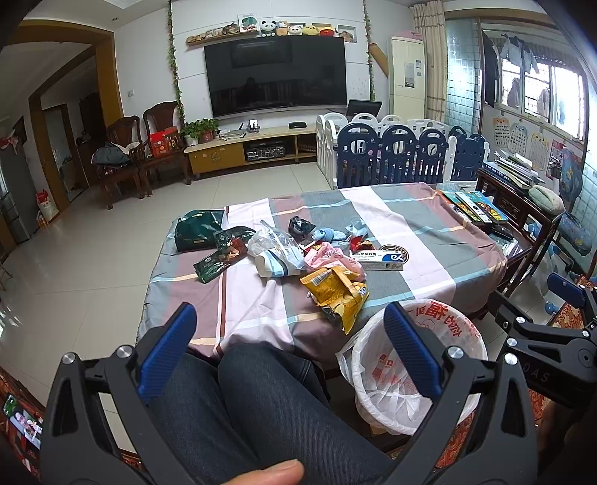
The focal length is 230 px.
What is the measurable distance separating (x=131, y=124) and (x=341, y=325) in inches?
127.87

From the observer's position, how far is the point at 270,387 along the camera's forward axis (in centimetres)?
26.6

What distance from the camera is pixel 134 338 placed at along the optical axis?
3.043 ft

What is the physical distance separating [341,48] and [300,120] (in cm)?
114.0

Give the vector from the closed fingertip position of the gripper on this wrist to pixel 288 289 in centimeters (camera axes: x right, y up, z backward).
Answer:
(0.0, -7.3, -35.9)

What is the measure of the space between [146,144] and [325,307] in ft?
9.531

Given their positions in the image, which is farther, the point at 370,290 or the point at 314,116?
the point at 314,116

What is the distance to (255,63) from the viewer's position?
2.069m

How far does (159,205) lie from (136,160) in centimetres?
69.8

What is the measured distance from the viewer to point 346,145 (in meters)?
1.635

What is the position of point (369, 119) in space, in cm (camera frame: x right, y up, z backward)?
(93.8, 140.8, -229.7)

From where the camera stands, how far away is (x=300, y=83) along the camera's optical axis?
7.549 feet

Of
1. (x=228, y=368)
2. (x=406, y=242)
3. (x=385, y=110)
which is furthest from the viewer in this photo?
(x=385, y=110)

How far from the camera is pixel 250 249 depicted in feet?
1.842

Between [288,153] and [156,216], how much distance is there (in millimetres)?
1566

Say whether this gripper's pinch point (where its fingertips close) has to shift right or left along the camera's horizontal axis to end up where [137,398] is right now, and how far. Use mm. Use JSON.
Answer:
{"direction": "left", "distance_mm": 45}

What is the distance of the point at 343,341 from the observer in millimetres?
410

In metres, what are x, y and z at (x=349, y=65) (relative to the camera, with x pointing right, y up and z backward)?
(0.766, 2.199, -2.212)

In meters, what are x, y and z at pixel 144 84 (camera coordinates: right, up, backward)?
(-1.855, 1.991, -1.977)

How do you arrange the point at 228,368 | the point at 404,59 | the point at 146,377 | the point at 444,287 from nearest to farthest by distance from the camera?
the point at 146,377 → the point at 228,368 → the point at 444,287 → the point at 404,59

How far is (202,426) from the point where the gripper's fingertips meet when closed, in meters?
0.248

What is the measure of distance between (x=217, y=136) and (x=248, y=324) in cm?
254.6

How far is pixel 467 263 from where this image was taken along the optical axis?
1.575ft

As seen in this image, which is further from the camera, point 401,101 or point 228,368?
point 401,101

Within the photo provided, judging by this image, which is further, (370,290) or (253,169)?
(253,169)

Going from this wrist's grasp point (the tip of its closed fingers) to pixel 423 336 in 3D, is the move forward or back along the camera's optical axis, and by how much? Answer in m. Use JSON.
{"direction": "back", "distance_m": 0.055}

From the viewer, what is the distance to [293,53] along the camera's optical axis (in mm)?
2043
